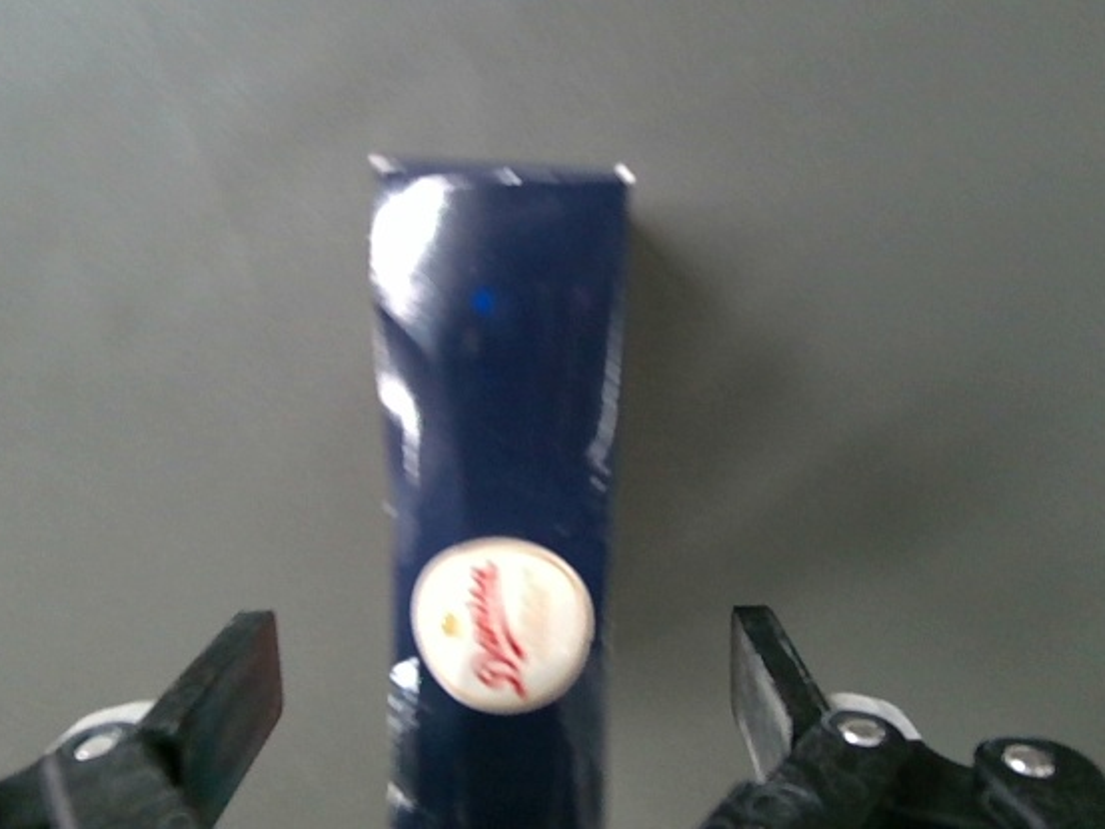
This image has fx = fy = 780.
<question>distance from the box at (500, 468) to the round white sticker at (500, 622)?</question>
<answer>0.029 meters</answer>
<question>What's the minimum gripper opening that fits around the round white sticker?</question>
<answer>0.034 meters</answer>
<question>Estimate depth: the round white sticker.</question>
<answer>0.145 meters</answer>
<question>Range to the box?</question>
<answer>0.146 meters</answer>
